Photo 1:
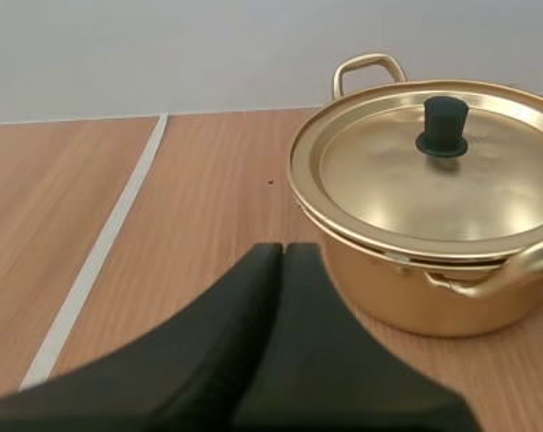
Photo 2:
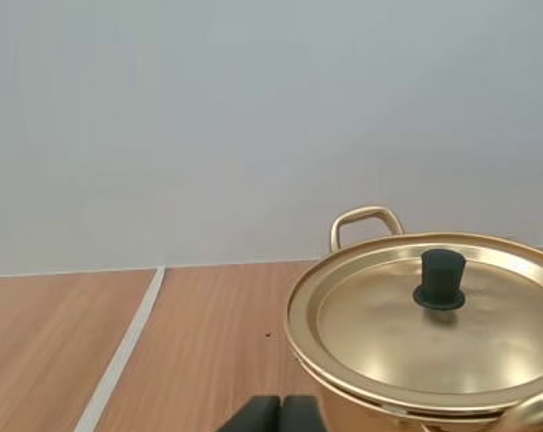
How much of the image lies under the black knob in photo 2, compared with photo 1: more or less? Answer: less
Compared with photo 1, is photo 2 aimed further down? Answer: no
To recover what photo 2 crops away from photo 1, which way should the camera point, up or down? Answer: down
